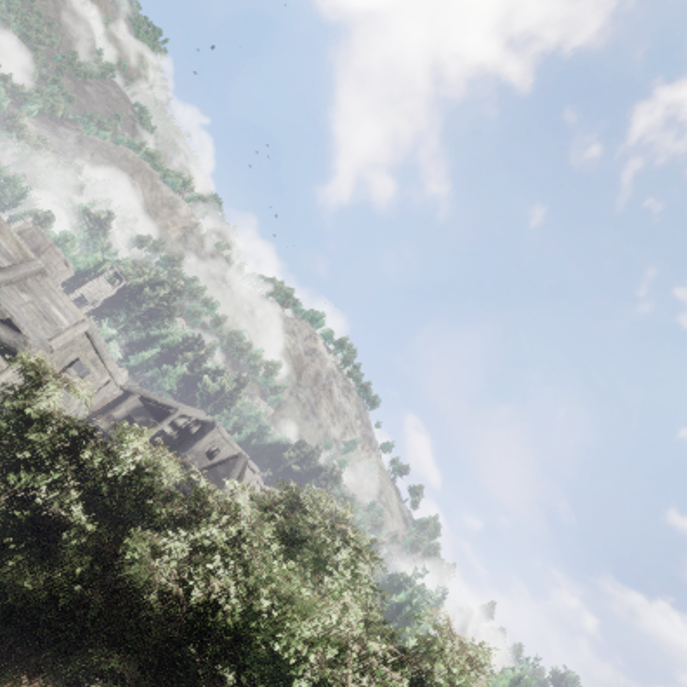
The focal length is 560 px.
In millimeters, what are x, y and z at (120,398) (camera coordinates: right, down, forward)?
(-16713, 4168, 43434)

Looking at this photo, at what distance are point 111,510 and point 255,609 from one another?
11.8 ft

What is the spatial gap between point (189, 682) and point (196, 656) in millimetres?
855

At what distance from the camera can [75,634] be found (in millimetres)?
8906

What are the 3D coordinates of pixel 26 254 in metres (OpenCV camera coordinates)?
(-10.62, -3.01, 19.58)

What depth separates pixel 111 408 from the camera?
42711mm

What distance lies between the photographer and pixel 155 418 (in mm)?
43061

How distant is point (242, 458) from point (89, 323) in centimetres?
1142

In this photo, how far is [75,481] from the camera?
34.8 ft

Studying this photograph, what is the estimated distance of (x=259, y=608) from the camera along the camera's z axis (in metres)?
8.71

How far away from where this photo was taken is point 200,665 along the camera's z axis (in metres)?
8.32

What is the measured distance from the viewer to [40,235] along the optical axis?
47638mm

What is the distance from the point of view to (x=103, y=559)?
9977mm

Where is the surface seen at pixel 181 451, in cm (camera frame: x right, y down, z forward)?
(-1074, 731, 3823)

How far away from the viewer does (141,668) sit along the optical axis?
8.51 m
